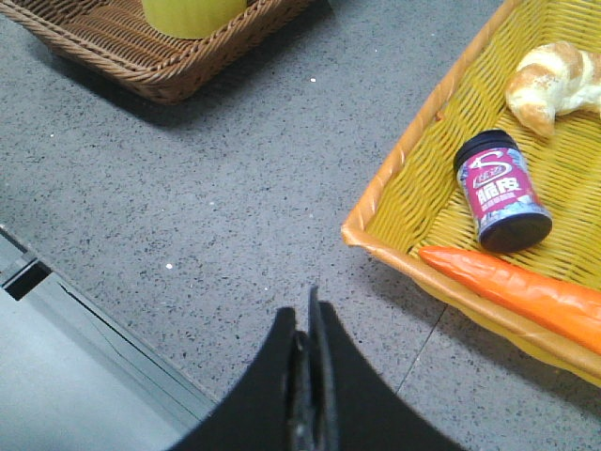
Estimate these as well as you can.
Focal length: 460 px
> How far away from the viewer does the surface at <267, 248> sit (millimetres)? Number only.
346
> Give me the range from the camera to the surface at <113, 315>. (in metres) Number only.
0.313
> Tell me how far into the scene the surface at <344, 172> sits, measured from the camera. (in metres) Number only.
0.393
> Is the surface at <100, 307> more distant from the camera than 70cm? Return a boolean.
false
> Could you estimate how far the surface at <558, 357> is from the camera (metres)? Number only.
0.236
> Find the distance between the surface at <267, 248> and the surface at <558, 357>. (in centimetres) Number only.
19.6
